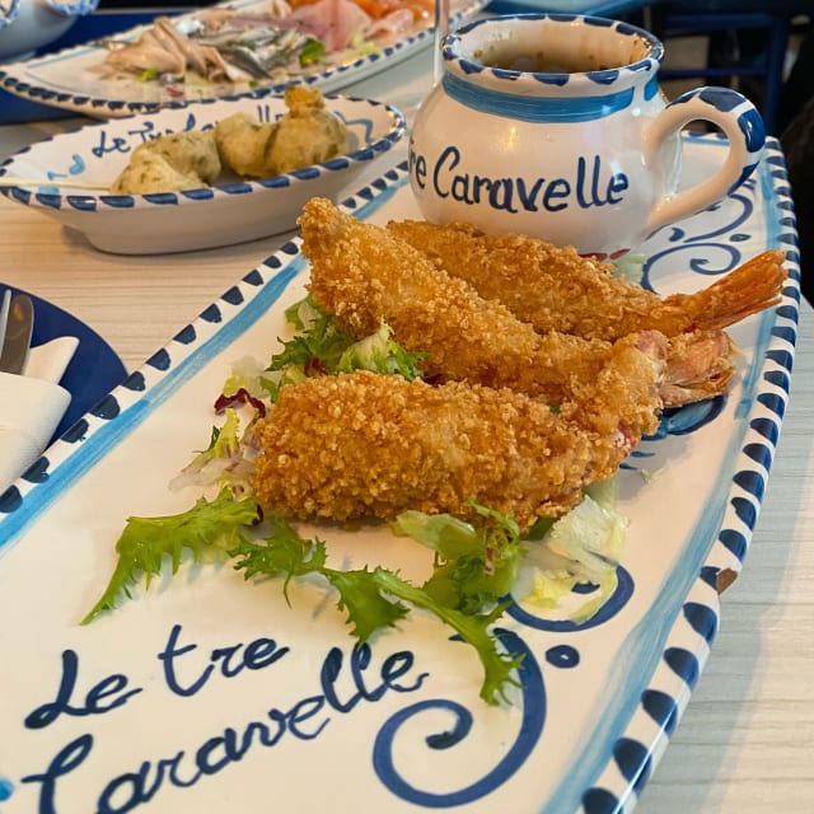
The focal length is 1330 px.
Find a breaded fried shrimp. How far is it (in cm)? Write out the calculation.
Pixel: (422, 449)
Endpoints: (262, 445), (625, 453)
Span in pixels = sqrt((625 - 262)^2 + (453 - 445)^2) = 363 px
Physical span: about 9.4 cm
Distance = focal length * physical span / span in pixels = 1330 * 9.4 / 363 = 34.4 cm
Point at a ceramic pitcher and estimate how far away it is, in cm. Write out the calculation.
Pixel: (567, 134)
Endpoints: (415, 121), (761, 151)
Span in pixels = sqrt((761 - 415)^2 + (151 - 121)^2) = 347 px
Physical span: about 10.8 cm
Distance = focal length * physical span / span in pixels = 1330 * 10.8 / 347 = 41.4 cm
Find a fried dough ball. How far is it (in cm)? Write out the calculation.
Pixel: (171, 164)
Endpoints: (111, 186), (216, 150)
Span in pixels = sqrt((216 - 111)^2 + (186 - 150)^2) = 111 px
Physical span: about 4.2 cm
Distance = focal length * physical span / span in pixels = 1330 * 4.2 / 111 = 50.3 cm
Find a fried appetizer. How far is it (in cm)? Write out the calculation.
Pixel: (455, 317)
Endpoints: (303, 248), (707, 397)
Span in pixels = sqrt((707 - 303)^2 + (397 - 248)^2) = 431 px
Physical span: about 12.6 cm
Distance = focal length * physical span / span in pixels = 1330 * 12.6 / 431 = 38.9 cm
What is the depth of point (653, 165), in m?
0.42
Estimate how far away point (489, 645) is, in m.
0.31
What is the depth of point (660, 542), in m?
0.34
